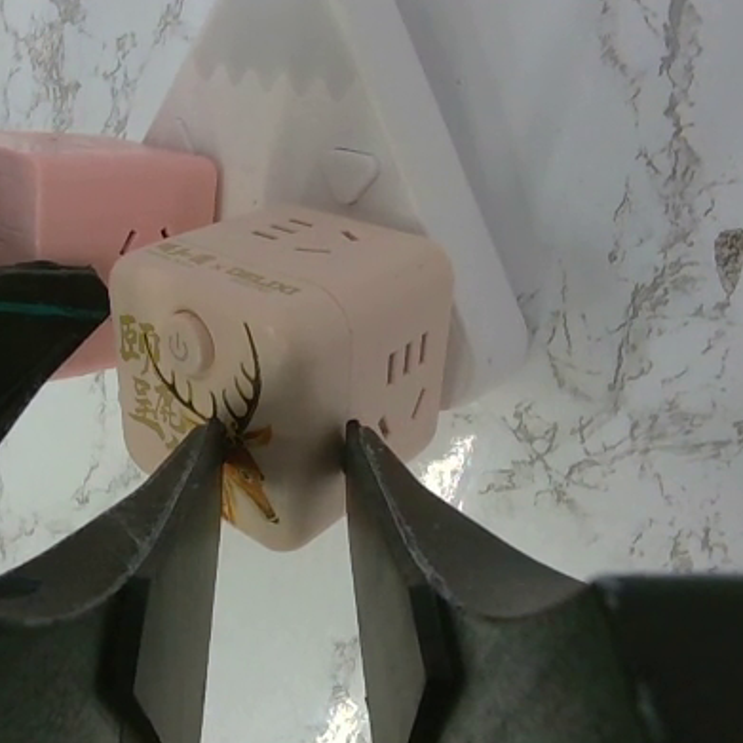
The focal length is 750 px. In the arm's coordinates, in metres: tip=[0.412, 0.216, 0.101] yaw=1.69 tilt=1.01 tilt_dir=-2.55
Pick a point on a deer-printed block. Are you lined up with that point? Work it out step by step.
Deer-printed block: pixel (289, 323)
Spot straight below the gripper: (283, 443)
Gap right in the image ~ 0.011 m
Gap up in the image ~ 0.024 m
Image right, in the arm's axes = (cos(yaw), sin(yaw)) = (cos(1.69), sin(1.69)) = (-0.119, 0.993)
Image up, in the arm's axes = (-sin(yaw), cos(yaw)) = (-0.993, -0.119)
Move = gap right * image right + gap up * image up = 0.011 * (-0.119, 0.993) + 0.024 * (-0.993, -0.119) = (-0.025, 0.008) m
Goal = tip + move = (0.412, 0.216) + (-0.025, 0.008) = (0.387, 0.224) m
Distance to move = sqrt((-0.025)**2 + 0.008**2) = 0.026 m
Lined up (within 0.02 m)? 0.026 >= 0.02, so no
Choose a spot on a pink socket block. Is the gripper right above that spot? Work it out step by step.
Pink socket block: pixel (12, 196)
Spot straight below the gripper: (283, 443)
Gap right in the image ~ -0.072 m
Gap up in the image ~ 0.056 m
Image right, in the arm's axes = (cos(yaw), sin(yaw)) = (cos(1.69), sin(1.69)) = (-0.119, 0.993)
Image up, in the arm's axes = (-sin(yaw), cos(yaw)) = (-0.993, -0.119)
Move = gap right * image right + gap up * image up = -0.072 * (-0.119, 0.993) + 0.056 * (-0.993, -0.119) = (-0.047, -0.078) m
Goal = tip + move = (0.412, 0.216) + (-0.047, -0.078) = (0.365, 0.138) m
Distance to move = sqrt((-0.047)**2 + (-0.078)**2) = 0.091 m
Lined up (within 0.02 m)? 0.091 >= 0.02, so no
